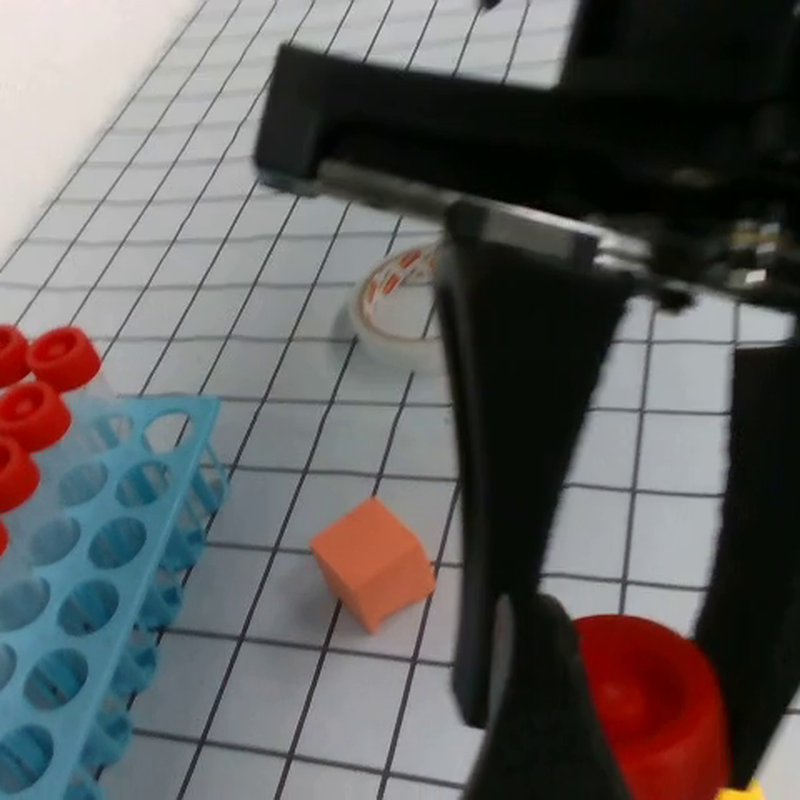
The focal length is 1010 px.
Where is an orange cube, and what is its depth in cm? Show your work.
Location: (374, 565)
Opposite edges: (341, 516), (406, 607)
Apparent size = sqrt((406 - 341)**2 + (607 - 516)**2) = 112 px
Real size ~ 4.7 cm
Depth = focal length * real size / apparent size = 1010 * 4.7 / 112 = 42.4 cm
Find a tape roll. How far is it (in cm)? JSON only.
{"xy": [389, 342], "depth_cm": 53.8}
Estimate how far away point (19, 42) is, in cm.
75.6
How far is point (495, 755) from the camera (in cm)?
7.7
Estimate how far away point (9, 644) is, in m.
0.404
